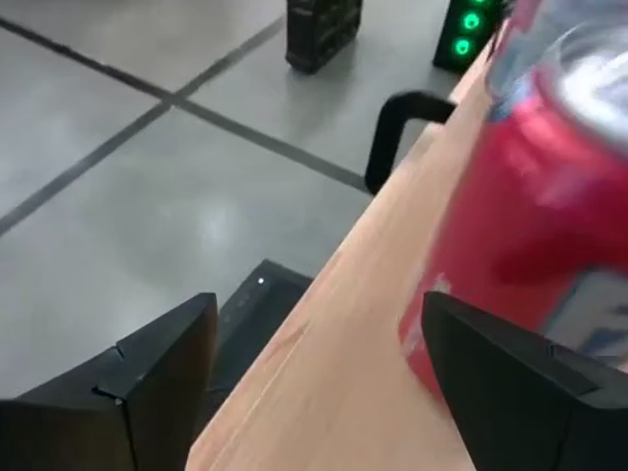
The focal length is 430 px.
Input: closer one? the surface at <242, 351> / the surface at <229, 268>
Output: The surface at <242, 351>.
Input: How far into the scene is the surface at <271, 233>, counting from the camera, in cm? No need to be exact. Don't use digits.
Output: One hundred fifty centimetres.
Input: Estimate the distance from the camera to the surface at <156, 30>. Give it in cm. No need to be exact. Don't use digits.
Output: Two hundred thirty-six centimetres.
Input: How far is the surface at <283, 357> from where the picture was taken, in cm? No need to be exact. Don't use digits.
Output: Seventeen centimetres.
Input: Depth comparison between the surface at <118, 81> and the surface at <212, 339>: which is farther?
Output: The surface at <118, 81>.
